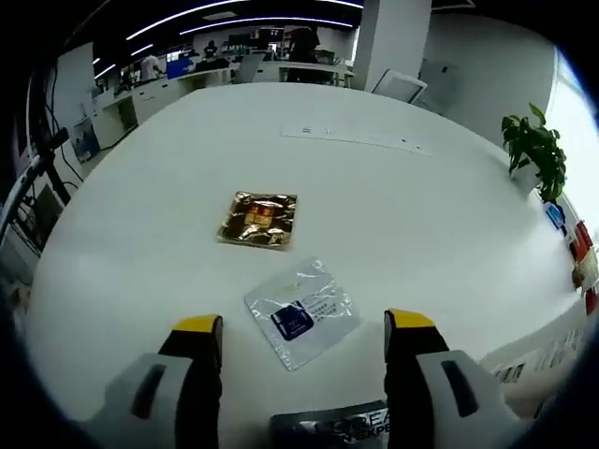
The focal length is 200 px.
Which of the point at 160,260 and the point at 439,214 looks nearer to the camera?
the point at 160,260

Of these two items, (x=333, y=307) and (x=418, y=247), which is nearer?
(x=333, y=307)

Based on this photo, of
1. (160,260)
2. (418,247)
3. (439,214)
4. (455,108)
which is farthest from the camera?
(455,108)

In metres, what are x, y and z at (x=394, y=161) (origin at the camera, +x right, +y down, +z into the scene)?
(0.144, -0.098, 0.278)

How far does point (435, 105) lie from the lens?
2.127 meters

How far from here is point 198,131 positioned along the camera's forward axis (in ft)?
1.018

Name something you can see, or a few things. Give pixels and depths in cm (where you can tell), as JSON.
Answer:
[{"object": "dark sachet", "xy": [332, 426]}, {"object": "white table", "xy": [421, 215], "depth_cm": 20.2}, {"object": "blue label", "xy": [301, 313], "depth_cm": 12.6}, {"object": "gold sachet", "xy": [257, 220], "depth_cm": 17.8}, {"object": "potted plant", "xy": [535, 150]}, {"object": "flat cable cover", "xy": [356, 138]}]

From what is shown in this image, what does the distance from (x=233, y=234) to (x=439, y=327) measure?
196mm

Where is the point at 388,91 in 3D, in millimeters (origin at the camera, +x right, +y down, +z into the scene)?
(452, -701, 802)

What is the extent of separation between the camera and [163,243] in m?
0.151

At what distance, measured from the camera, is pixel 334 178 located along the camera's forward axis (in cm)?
23.0

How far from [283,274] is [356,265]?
60 millimetres

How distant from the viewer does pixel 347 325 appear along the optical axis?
122 mm

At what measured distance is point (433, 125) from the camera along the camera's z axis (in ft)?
1.723

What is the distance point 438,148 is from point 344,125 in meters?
0.241

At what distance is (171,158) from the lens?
0.245 meters

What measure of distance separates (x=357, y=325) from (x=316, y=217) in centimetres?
10.3

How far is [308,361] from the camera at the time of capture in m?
0.105
